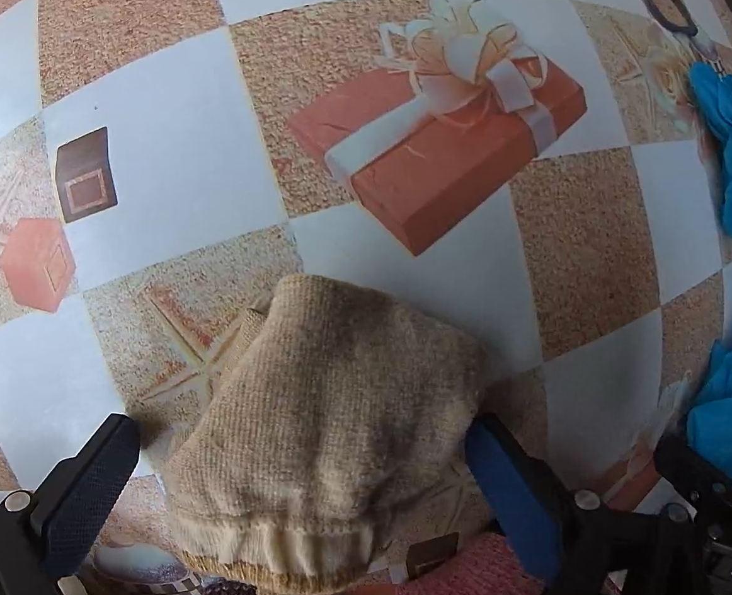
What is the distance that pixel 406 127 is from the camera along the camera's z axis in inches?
4.11

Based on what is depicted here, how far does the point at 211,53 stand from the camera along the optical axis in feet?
0.302

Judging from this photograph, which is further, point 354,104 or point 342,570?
point 354,104

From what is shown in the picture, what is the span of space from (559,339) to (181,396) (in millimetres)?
124

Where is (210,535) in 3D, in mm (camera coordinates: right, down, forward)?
(-34, 56, 73)

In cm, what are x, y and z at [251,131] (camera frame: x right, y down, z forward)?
(-3.1, -4.7, 9.7)

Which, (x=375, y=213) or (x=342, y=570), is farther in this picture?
(x=375, y=213)

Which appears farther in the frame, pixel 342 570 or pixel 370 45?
pixel 370 45

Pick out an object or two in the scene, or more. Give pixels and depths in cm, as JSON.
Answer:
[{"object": "beige knitted sock", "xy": [329, 418], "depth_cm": 7.9}, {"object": "checked tablecloth", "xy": [184, 86], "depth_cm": 9.2}]

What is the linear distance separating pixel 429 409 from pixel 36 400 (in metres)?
0.127

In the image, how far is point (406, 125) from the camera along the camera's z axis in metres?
0.104

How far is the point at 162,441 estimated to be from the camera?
0.103 metres

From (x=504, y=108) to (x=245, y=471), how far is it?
125mm

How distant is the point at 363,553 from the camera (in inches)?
3.15

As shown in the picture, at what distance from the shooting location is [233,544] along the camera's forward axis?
7.1 centimetres

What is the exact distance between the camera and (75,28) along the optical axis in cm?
8.0

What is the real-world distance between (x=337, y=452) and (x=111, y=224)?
88 millimetres

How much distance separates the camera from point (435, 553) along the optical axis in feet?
0.408
